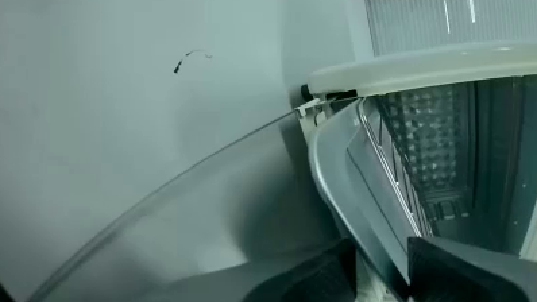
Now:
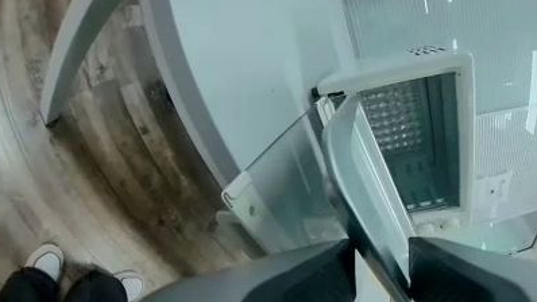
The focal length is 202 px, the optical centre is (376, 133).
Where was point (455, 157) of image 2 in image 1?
[520, 207]
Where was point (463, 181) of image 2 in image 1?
[528, 243]
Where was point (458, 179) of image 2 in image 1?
[518, 239]
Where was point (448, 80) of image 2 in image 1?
[530, 86]
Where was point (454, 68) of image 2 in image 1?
out of view
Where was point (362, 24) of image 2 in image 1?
[381, 30]
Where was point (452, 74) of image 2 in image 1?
out of view
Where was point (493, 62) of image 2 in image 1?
hidden
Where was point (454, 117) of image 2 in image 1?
[531, 148]
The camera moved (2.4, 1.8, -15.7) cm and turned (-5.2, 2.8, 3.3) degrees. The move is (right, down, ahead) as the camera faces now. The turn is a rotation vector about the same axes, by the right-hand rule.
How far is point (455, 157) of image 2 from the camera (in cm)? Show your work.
Match in image 1: (520, 207)
Lens distortion: too large to triangulate
Estimated depth ≈ 40.7 cm
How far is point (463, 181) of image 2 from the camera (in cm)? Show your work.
Match in image 1: (528, 243)
Lens distortion: too large to triangulate
Estimated depth ≈ 39.8 cm
